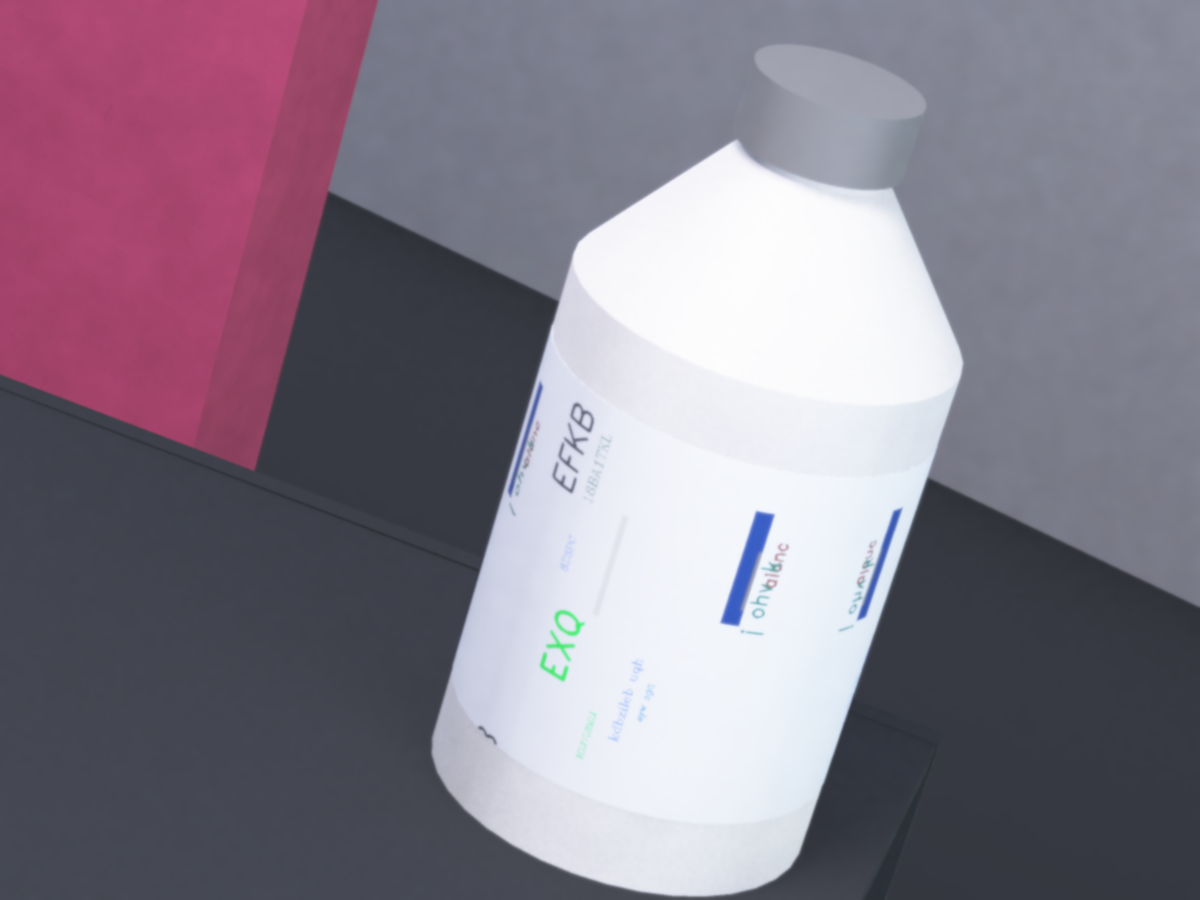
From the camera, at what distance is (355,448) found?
3878 millimetres

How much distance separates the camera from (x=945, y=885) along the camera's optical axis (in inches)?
134.93

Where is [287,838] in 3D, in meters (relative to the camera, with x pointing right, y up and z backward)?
(-0.053, -0.066, -0.700)

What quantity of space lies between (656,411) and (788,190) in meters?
0.043

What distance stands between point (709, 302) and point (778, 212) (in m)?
0.019

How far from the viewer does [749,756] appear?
0.708m

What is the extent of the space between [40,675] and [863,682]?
9.914 feet

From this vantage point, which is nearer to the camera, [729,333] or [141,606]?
[729,333]

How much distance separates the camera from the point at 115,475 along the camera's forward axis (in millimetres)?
805

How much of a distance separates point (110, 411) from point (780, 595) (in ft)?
4.612

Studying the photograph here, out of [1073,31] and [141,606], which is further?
[1073,31]

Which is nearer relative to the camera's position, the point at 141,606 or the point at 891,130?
the point at 891,130

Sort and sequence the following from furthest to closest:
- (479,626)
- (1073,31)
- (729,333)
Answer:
(1073,31), (479,626), (729,333)

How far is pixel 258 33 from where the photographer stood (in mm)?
1979

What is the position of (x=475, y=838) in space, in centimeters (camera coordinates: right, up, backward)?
(-2.2, -6.7, -71.7)

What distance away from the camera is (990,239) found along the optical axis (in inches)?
160.78

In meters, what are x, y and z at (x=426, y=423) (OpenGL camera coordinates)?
(-0.167, 0.025, -3.971)

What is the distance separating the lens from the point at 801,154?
68.0 cm

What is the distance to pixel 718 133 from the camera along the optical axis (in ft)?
13.773

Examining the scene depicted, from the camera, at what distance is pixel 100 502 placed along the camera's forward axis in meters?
0.793

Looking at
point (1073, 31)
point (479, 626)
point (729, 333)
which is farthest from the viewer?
point (1073, 31)

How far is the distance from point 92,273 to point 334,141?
0.147m

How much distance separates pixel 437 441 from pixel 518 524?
10.611 feet
